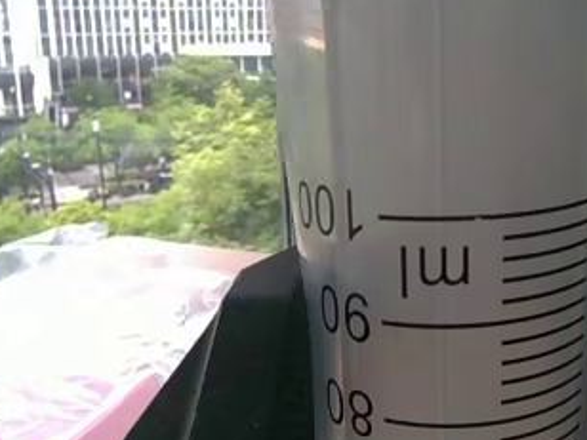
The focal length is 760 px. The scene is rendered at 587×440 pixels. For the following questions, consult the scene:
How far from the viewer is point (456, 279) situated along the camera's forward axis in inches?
2.76

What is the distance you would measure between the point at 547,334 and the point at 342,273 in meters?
0.02

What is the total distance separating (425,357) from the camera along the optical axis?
73 mm

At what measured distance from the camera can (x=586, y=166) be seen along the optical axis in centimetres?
7.1

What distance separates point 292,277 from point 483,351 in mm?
24

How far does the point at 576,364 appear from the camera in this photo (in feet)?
0.25

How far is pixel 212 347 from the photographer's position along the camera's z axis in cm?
7.7

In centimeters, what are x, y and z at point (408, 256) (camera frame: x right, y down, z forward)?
(1.1, 0.3, 7.1)

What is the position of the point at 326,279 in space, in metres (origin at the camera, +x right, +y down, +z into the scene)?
(0.004, 0.006, 0.077)

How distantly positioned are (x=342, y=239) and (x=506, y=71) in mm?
22

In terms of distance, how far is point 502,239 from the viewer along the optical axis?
69 millimetres

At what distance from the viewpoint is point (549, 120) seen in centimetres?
6.8

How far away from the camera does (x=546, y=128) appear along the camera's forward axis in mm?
68

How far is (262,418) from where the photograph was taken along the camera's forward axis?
0.220ft

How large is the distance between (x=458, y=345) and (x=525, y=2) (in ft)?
0.11

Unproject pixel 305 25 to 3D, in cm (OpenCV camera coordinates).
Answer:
(0.1, -1.8, 7.2)

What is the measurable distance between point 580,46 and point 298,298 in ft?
0.13
